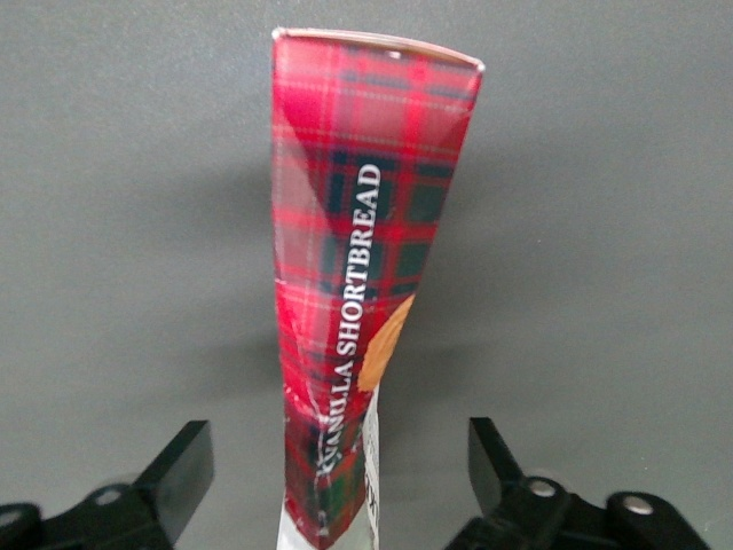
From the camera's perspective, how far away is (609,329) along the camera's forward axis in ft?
0.769

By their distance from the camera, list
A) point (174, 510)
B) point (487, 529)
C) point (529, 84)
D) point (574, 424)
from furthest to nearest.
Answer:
point (574, 424) > point (529, 84) > point (174, 510) > point (487, 529)

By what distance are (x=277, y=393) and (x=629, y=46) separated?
227 mm

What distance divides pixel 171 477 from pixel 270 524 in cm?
18.1

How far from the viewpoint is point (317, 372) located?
107 mm

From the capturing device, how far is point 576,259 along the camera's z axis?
0.713 feet

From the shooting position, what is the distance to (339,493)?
4.79 inches

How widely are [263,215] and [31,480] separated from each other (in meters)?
0.203

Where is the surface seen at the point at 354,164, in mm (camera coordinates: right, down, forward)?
(-3, -23, 89)

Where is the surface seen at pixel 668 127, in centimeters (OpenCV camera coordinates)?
(13.3, -6.8, 19.6)

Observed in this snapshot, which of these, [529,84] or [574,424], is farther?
[574,424]

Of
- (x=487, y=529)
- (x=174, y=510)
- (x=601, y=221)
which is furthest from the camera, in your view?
(x=601, y=221)

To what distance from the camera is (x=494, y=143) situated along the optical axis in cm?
19.3

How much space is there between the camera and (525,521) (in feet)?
0.298

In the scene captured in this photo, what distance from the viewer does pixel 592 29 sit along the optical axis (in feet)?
0.586

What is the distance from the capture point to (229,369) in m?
0.227

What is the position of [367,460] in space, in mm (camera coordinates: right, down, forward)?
(-1, 52, 129)

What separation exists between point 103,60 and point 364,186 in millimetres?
145

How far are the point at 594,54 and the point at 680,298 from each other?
0.436ft

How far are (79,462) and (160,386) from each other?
0.070 metres

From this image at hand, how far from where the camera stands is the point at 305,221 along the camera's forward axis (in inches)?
3.80

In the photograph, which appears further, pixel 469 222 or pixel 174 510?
pixel 469 222

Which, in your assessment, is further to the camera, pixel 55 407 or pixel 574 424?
pixel 574 424
